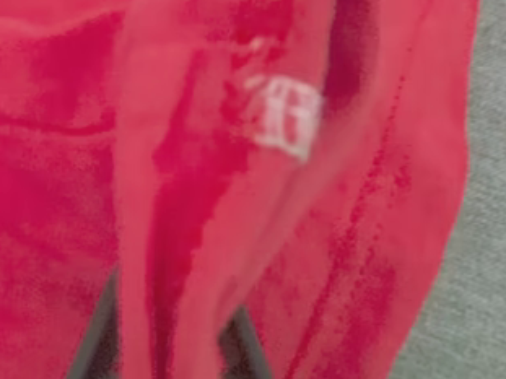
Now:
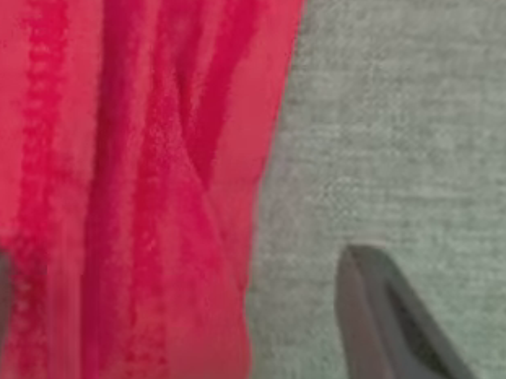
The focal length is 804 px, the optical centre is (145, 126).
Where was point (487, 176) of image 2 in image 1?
out of view
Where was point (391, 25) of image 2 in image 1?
out of view
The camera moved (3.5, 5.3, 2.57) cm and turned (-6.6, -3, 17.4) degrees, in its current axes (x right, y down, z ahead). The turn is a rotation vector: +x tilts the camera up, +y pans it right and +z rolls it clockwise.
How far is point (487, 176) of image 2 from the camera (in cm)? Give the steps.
In image 1: out of view, so can't triangulate
Depth ≈ 12.0 cm
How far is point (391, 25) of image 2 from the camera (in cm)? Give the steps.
In image 1: out of view, so can't triangulate
Depth ≈ 12.8 cm
